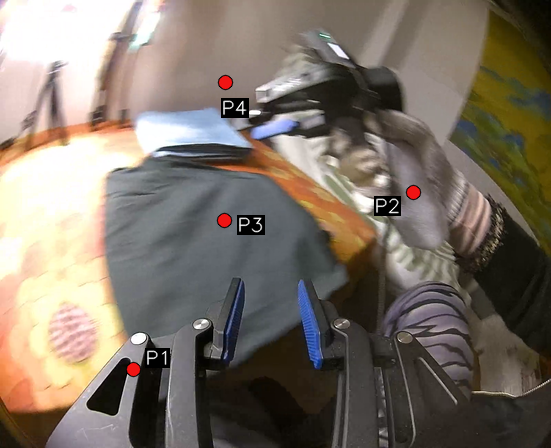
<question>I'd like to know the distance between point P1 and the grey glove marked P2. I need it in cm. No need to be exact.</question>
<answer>22 cm</answer>
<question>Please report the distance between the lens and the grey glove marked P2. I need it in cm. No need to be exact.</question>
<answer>16 cm</answer>
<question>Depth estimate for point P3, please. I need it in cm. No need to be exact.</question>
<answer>23 cm</answer>
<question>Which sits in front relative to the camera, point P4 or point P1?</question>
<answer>Point P1</answer>
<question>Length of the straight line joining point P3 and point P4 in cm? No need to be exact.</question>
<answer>61 cm</answer>
